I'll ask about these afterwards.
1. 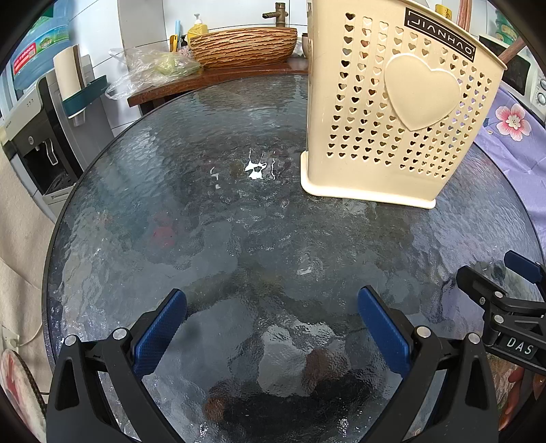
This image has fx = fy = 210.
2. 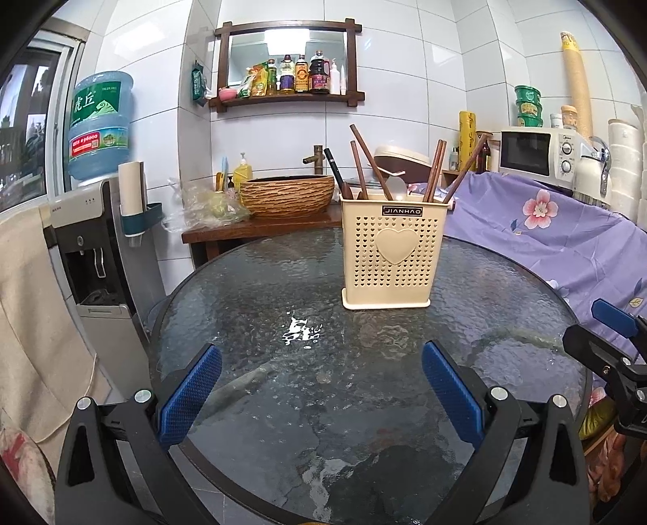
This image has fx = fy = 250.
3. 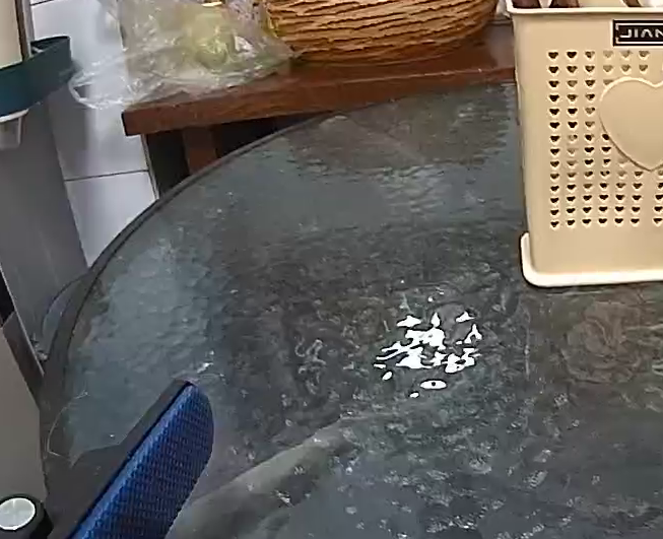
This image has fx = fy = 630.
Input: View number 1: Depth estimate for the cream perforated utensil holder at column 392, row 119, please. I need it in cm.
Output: 10.0 cm from the camera.
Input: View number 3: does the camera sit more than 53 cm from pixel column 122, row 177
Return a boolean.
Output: True
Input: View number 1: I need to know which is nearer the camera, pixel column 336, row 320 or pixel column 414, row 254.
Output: Pixel column 336, row 320 is nearer the lens.
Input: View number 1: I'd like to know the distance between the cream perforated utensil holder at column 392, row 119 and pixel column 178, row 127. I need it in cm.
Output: It's about 27.3 cm.
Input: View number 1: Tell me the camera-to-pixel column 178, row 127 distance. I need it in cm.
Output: Roughly 25.4 cm from the viewpoint.
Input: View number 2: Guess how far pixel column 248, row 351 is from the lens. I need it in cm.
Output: I'd estimate 27.1 cm.
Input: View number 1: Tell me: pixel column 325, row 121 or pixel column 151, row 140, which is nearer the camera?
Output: Closer: pixel column 325, row 121
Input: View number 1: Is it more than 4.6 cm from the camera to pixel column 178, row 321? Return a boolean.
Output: True
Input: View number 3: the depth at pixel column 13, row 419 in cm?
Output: Close to 87.6 cm.
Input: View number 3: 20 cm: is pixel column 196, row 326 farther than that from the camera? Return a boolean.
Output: True
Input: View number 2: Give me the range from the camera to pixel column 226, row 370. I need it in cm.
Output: It's about 24.2 cm away.
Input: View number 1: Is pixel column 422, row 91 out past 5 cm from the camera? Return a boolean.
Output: True
